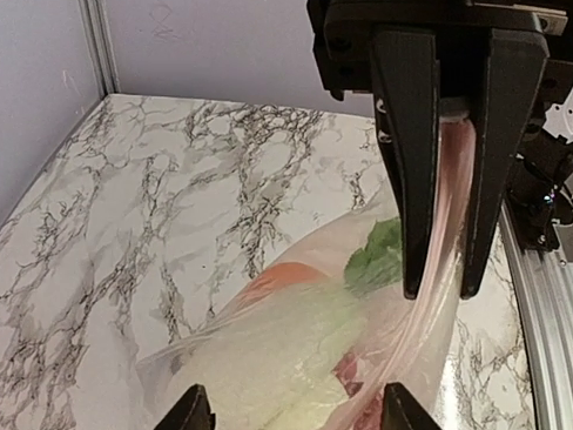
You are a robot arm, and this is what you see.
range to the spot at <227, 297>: 427 millimetres.
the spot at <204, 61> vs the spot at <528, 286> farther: The spot at <204, 61>.
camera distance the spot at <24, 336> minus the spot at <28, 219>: -117 millimetres.
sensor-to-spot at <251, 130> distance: 634 millimetres.
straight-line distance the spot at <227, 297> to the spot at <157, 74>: 500 millimetres.
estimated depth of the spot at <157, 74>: 715 millimetres.
